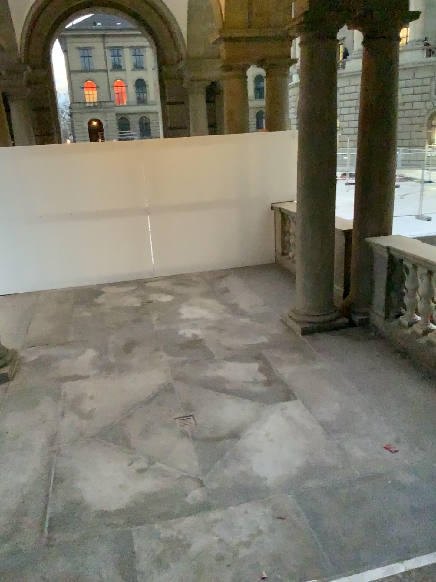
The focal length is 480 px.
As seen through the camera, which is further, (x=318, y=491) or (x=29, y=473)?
(x=29, y=473)

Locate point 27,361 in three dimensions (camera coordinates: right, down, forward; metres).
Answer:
(-1.95, 0.79, 4.96)

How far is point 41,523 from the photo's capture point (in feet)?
9.41

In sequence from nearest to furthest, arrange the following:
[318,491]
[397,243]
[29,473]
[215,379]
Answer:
[318,491] < [29,473] < [215,379] < [397,243]

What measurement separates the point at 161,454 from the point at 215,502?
2.07ft

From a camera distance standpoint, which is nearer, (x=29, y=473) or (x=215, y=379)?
(x=29, y=473)

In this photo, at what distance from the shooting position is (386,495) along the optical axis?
9.60ft

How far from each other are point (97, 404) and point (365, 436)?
2.19 m

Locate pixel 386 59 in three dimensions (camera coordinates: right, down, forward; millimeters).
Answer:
(1660, -2213, 4734)

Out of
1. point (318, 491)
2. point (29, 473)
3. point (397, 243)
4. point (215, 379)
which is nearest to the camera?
point (318, 491)

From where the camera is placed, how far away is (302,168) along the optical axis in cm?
494

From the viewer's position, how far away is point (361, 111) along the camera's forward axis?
493cm

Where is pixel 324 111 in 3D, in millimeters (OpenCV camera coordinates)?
(1062, -1707, 4754)

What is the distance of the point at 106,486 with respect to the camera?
3137mm

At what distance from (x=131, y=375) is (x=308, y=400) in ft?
5.57

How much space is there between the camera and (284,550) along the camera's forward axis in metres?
2.59

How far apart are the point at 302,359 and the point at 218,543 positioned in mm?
2324

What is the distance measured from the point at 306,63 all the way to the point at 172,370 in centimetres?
325

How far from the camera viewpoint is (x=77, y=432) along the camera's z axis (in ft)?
12.3

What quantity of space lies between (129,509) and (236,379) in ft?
5.66

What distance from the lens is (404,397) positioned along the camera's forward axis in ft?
12.9

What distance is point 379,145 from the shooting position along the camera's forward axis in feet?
16.2
